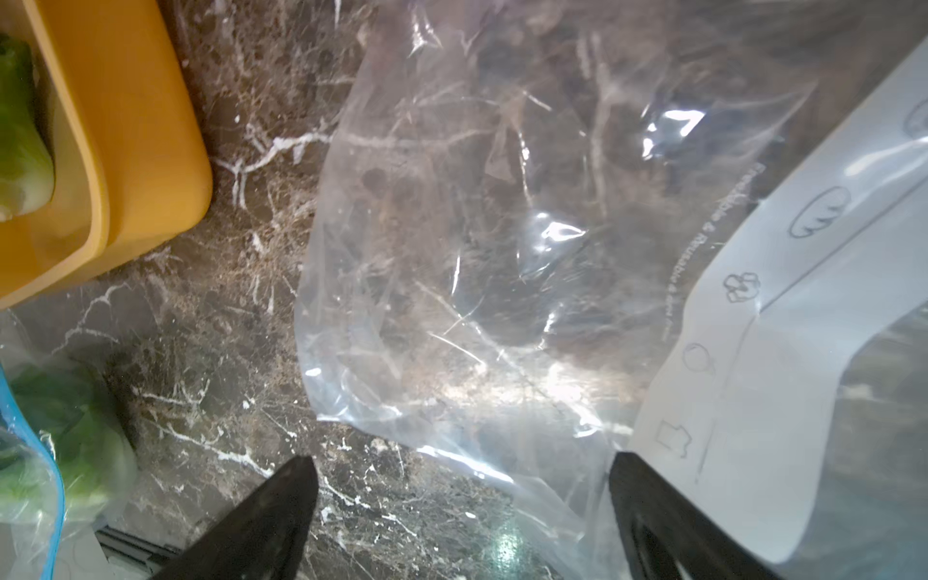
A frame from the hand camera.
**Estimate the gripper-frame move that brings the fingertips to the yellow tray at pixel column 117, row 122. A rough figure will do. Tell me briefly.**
It's 190 millimeters left, 84 millimeters up and 131 millimeters forward.

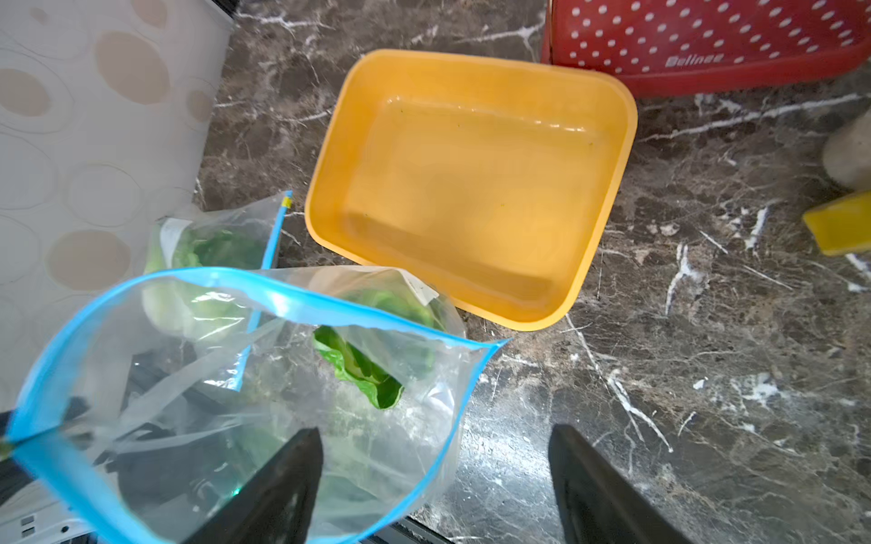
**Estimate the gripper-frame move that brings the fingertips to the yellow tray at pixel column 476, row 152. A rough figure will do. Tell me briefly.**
It's 53 millimeters right, 38 millimeters up and 362 millimeters forward.

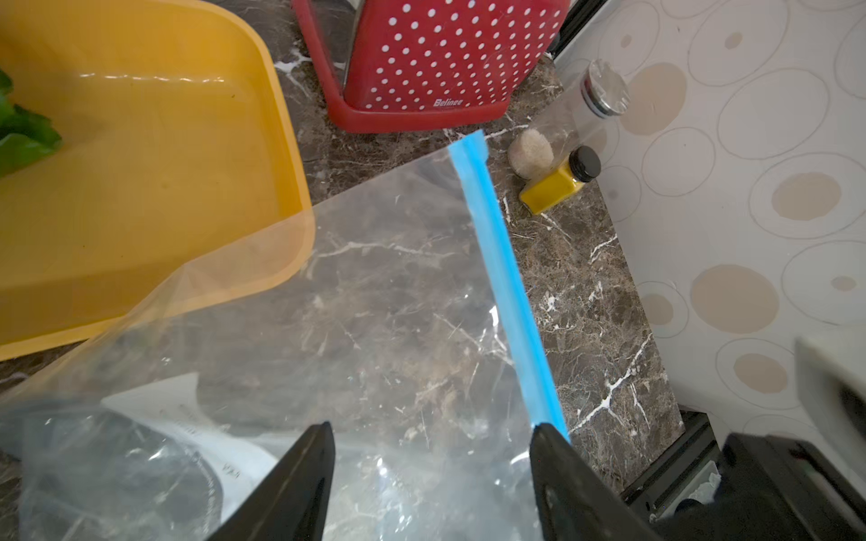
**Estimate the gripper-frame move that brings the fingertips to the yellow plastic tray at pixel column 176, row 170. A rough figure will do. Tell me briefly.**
It's 238 millimeters left, 38 millimeters up and 232 millimeters forward.

